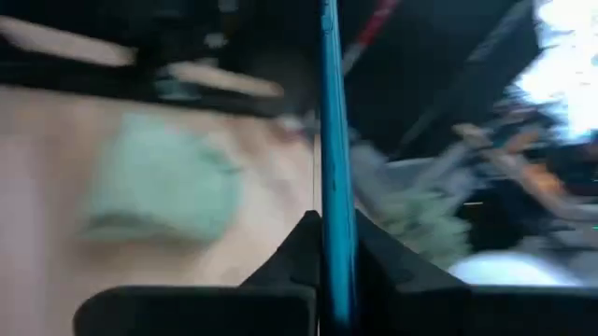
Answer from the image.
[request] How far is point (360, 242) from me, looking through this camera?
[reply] 7.9 cm
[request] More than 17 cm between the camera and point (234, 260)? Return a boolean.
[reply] true
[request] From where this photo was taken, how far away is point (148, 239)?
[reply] 33.5 cm
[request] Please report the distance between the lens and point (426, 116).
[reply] 258.2 cm
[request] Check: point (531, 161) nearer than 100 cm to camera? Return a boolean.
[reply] false
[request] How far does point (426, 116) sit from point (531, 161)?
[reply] 88.0 cm
